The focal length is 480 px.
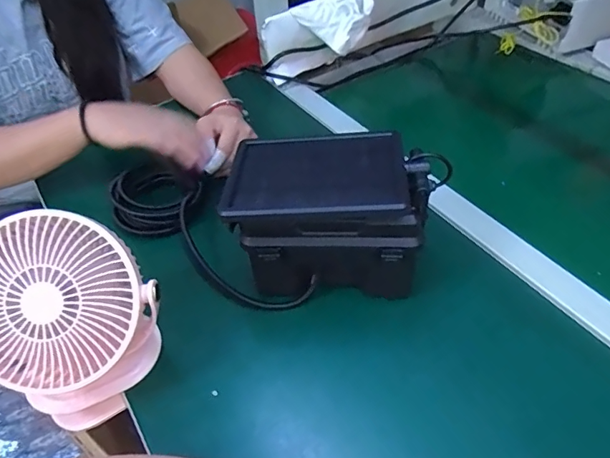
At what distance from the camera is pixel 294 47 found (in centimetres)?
78.2

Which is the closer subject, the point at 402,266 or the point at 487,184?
the point at 402,266

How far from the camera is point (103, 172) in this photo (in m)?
0.622

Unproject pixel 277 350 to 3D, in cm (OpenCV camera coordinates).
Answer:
(-2.7, 12.0, 47.7)

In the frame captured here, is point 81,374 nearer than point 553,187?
Yes

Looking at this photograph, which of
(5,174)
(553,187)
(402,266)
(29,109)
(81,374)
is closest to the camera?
(81,374)

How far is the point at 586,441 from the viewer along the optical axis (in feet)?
1.274

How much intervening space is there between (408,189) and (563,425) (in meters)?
0.235

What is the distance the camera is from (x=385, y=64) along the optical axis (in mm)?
900

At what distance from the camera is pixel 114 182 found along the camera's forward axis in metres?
0.634

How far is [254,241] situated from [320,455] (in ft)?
0.643

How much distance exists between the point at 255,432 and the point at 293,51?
1.954ft

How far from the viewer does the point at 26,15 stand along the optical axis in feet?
2.296

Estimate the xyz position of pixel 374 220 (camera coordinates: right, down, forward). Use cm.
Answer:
(6.1, -0.8, 42.5)

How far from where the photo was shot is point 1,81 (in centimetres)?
69.1

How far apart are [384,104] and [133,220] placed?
22.57 inches

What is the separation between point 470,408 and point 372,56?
703 millimetres

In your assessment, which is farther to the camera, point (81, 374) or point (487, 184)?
point (487, 184)

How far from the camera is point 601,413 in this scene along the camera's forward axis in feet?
1.297

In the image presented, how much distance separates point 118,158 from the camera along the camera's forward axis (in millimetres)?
610

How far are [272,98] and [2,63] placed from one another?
0.396 m

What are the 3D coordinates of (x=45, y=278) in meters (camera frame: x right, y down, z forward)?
(-0.212, 0.041, 0.393)

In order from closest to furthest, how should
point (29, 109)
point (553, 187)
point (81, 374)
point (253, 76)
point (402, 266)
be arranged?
point (81, 374), point (402, 266), point (29, 109), point (253, 76), point (553, 187)
